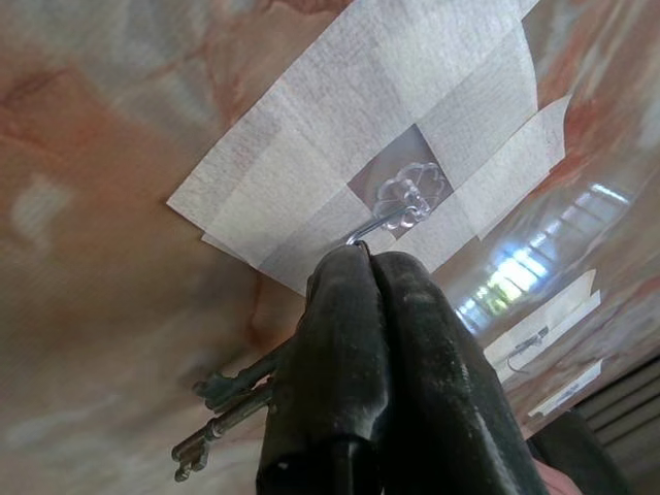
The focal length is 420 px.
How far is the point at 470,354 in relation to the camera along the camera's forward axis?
64mm

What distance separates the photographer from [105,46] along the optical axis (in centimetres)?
7.0

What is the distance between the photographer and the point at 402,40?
9.3 cm

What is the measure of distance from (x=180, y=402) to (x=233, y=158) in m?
0.097

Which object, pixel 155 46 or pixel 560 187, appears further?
pixel 560 187

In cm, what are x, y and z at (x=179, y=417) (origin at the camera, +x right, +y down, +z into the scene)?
(-5.4, 6.5, 15.2)

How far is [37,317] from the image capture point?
0.321 ft

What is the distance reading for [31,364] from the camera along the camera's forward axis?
106mm

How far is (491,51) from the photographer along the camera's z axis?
0.346ft

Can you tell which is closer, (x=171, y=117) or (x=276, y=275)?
(x=171, y=117)

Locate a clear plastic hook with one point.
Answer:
(399,201)

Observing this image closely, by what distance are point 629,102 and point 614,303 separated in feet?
0.792

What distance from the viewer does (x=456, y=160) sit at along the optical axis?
0.127 m

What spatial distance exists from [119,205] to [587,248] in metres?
0.235

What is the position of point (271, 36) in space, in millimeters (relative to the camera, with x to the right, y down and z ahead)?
(-11, -40, 81)

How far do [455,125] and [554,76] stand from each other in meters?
0.036

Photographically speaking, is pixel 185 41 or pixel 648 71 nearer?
pixel 185 41

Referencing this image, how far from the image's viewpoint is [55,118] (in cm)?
7.4
